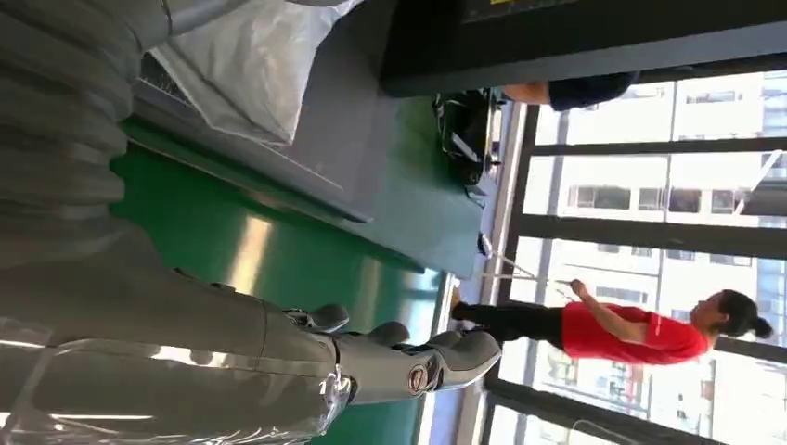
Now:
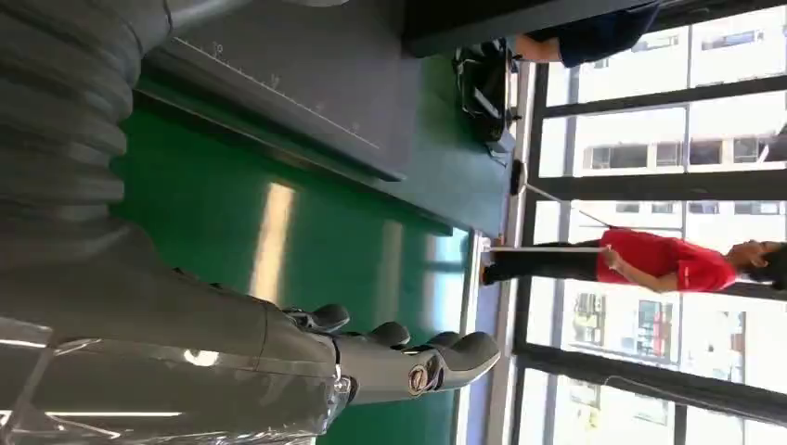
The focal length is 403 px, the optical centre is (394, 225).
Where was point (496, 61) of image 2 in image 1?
[480, 105]
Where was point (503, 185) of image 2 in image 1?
[480, 226]
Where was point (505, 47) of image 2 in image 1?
[489, 92]
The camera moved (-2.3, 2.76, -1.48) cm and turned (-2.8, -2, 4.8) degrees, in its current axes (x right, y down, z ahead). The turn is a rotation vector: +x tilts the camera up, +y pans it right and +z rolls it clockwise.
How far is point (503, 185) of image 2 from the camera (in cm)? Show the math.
In image 1: (480, 226)
Lens distortion: small
Corrected for the turn = (480, 226) rotated by (2.8, 2, -4.8) degrees = (494, 198)
Parallax in y = 198 - 185 = 13 px
Pixels from centre = 198 - 225 = -27 px
Depth = (focal length * move down - pixels from centre * move ahead) / parallax = (403 * 2.76 - (-27) * (-1.48)) / 13 = (1112.28 - 39.96) / 13 = 1072.32 / 13 = 82.5 cm
